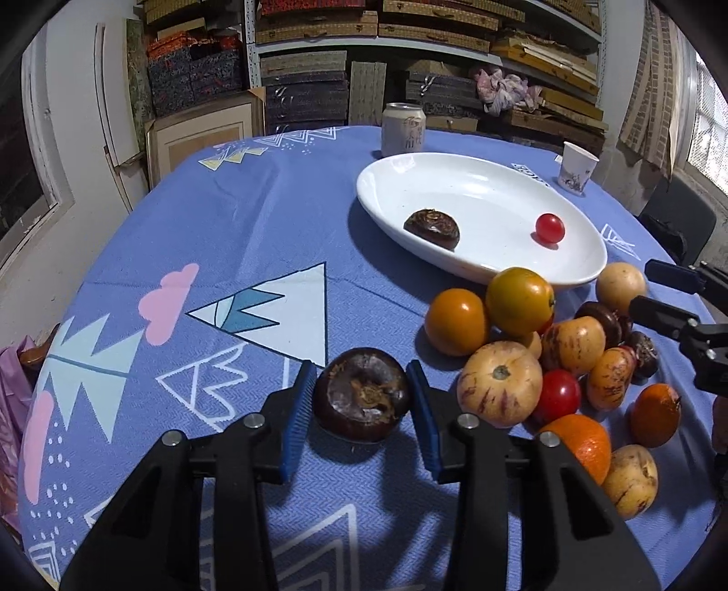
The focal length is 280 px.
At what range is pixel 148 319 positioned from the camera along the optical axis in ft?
0.567

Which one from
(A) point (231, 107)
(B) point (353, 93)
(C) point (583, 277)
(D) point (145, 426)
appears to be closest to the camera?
(D) point (145, 426)

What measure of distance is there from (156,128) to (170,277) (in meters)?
1.388

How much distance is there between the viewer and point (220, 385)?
14.4cm

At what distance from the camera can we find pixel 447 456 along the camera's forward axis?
0.221 ft

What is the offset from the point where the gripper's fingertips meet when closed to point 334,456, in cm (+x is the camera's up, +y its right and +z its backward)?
(-4.1, -1.2, 1.0)

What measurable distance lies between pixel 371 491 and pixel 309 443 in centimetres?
3.9

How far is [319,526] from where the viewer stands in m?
0.095

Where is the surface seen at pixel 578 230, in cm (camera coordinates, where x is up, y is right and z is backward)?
(7.6, 24.0, -23.2)

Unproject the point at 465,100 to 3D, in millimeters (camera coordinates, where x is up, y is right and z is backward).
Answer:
(976, 517, -1041)

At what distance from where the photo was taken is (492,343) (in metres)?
0.140

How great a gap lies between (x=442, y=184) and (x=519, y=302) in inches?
9.45

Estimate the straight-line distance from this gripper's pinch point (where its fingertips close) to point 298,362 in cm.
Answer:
4.4

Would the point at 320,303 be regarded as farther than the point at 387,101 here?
No

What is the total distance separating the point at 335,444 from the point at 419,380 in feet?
0.186

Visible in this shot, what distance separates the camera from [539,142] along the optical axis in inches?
42.75

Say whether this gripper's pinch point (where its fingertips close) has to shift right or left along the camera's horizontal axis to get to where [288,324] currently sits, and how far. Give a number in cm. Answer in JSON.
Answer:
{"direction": "left", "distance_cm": 4.6}

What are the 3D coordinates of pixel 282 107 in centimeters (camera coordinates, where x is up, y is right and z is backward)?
(91.1, -36.8, -106.6)

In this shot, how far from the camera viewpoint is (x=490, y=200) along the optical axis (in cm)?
29.3

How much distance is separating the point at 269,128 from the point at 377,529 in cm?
147.2

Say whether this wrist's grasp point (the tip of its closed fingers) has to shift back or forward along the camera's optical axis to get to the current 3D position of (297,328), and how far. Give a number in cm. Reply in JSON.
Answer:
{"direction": "forward", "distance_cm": 4.4}

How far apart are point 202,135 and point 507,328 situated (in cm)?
141.4

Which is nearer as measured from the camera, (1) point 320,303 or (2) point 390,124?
(1) point 320,303

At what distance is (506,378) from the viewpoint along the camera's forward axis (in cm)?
11.6

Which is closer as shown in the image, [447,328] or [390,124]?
[447,328]

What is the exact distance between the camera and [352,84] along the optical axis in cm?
102.4

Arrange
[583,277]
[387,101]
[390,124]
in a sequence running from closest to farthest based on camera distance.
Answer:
1. [583,277]
2. [390,124]
3. [387,101]
